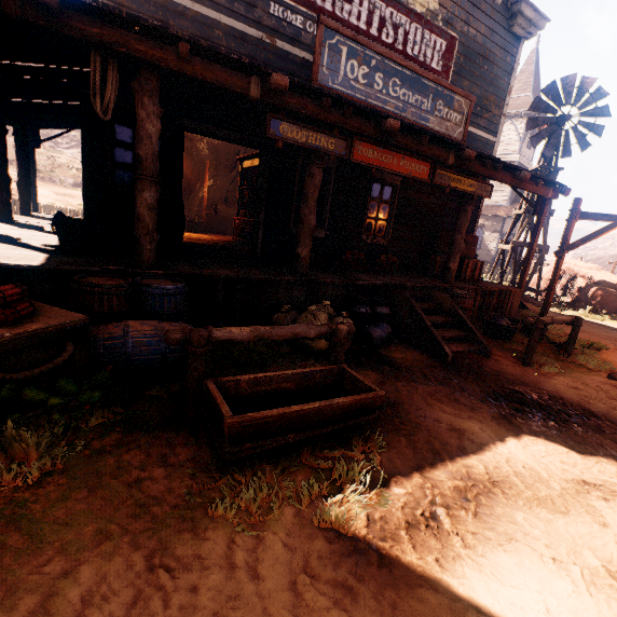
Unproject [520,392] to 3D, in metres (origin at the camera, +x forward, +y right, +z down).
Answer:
(5.00, 3.15, 1.24)

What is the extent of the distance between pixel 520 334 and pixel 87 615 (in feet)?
29.1

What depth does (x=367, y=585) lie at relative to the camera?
194cm

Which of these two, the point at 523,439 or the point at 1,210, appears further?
the point at 1,210

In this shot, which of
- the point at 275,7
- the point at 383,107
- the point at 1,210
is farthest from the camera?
the point at 1,210

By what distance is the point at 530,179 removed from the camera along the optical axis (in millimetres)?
8298

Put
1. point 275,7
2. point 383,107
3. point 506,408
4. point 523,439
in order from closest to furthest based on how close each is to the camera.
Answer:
point 523,439 < point 506,408 < point 383,107 < point 275,7

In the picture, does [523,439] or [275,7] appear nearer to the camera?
[523,439]

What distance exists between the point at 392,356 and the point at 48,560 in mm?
4805

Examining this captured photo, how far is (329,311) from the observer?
5.88 meters

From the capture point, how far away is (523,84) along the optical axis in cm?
2939

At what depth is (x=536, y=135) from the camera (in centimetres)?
1285

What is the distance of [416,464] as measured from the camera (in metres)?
3.05

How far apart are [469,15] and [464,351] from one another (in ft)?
27.5

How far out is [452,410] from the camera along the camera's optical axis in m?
4.15

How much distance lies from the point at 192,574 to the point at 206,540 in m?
0.21

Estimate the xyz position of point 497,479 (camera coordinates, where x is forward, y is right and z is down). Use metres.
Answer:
(2.99, 1.69, 1.52)

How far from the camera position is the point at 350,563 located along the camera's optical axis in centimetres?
205

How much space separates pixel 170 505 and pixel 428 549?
174 centimetres

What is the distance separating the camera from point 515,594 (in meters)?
1.96

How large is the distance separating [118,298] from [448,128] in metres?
6.35

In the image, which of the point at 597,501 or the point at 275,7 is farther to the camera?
the point at 275,7

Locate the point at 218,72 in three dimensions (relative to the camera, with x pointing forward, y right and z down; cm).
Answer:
(439, -111, -292)
